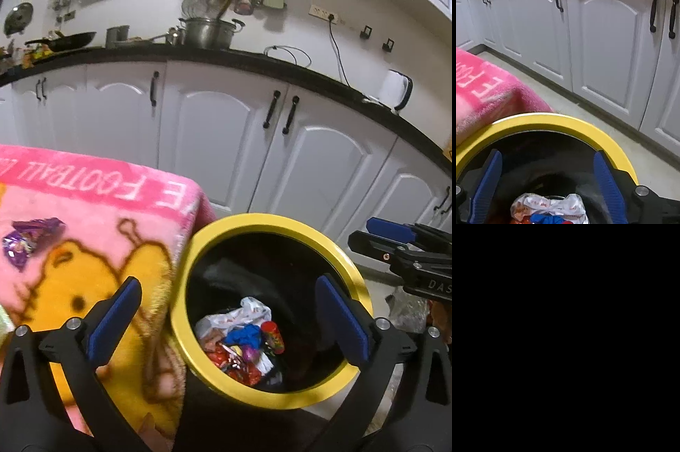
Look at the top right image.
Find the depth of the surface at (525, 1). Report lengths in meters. 0.805 meters
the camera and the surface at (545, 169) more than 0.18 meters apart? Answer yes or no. yes
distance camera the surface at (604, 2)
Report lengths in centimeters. 53.4 centimeters
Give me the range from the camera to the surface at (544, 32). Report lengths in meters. 0.860 meters
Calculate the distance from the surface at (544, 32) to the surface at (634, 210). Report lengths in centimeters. 91.2 centimeters
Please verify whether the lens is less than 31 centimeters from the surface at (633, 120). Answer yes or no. no
